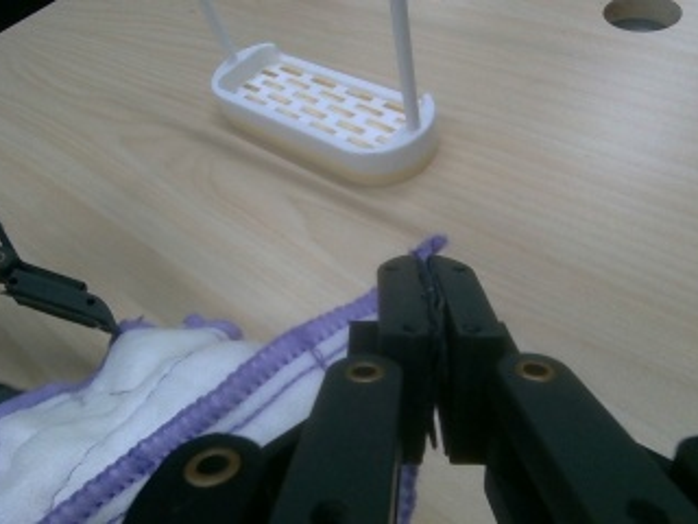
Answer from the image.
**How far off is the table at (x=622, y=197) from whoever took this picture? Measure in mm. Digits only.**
233

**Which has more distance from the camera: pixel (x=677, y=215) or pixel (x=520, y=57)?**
pixel (x=520, y=57)

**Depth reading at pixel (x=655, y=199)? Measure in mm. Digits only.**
228

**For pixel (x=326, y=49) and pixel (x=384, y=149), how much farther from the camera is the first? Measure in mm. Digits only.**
118

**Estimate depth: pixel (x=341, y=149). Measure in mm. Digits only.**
260

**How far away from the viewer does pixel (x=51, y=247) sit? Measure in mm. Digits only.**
294

